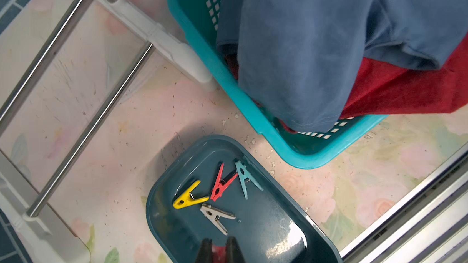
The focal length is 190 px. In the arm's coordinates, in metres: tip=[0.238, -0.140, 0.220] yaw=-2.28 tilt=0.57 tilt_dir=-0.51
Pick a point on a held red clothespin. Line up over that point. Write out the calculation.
Held red clothespin: pixel (219, 261)
Where the gripper would land: (235, 180)
Gap right in the image ≈ 0.001 m
Gap up in the image ≈ -0.003 m
Image right, in the arm's axes = (cos(yaw), sin(yaw)) = (cos(-2.28), sin(-2.28)) = (-0.651, -0.759)
Image up, in the arm's axes = (-sin(yaw), cos(yaw)) = (0.759, -0.651)
Move = gap right · image right + gap up · image up = 0.001 · (-0.651, -0.759) + (-0.003) · (0.759, -0.651) = (-0.003, 0.001) m
Goal = tip + move = (0.238, -0.140) + (-0.003, 0.001) = (0.235, -0.139) m
Distance to move = √((-0.003)² + 0.001²) = 0.003 m
Already lined up (within 0.02 m)? 0.003 < 0.02, so yes
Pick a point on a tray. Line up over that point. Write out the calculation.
Tray: pixel (276, 232)
Where the gripper would land: (235, 180)
Gap right in the image ≈ 0.059 m
Gap up in the image ≈ -0.072 m
Image right, in the arm's axes = (cos(yaw), sin(yaw)) = (cos(-2.28), sin(-2.28)) = (-0.651, -0.759)
Image up, in the arm's axes = (-sin(yaw), cos(yaw)) = (0.759, -0.651)
Move = gap right · image right + gap up · image up = 0.059 · (-0.651, -0.759) + (-0.072) · (0.759, -0.651) = (-0.093, 0.002) m
Goal = tip + move = (0.238, -0.140) + (-0.093, 0.002) = (0.145, -0.138) m
Distance to move = √((-0.093)² + 0.002²) = 0.093 m
Already lined up (within 0.02 m)? 0.093 ≥ 0.02, so no
